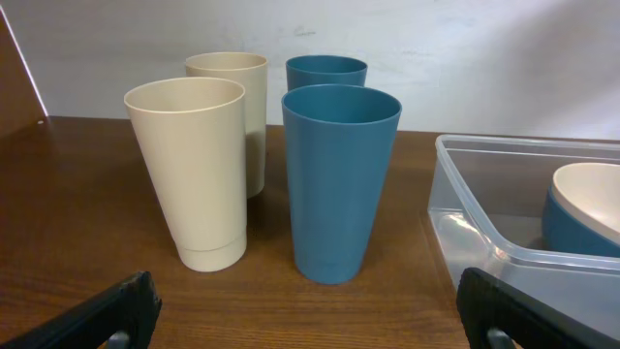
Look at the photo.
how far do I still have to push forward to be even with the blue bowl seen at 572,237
0.162 metres
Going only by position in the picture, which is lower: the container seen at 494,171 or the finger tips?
the finger tips
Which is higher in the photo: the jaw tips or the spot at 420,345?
the jaw tips
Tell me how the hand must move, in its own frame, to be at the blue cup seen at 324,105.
right 0.012 metres, then up 0.005 metres, then forward 0.205 metres
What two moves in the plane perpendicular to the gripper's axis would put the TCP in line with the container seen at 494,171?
right 0.214 metres, then down 0.084 metres
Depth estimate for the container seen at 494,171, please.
0.364 metres
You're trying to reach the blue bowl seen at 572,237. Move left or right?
right
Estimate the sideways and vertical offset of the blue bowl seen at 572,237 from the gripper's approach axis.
right 0.241 metres, then down 0.106 metres
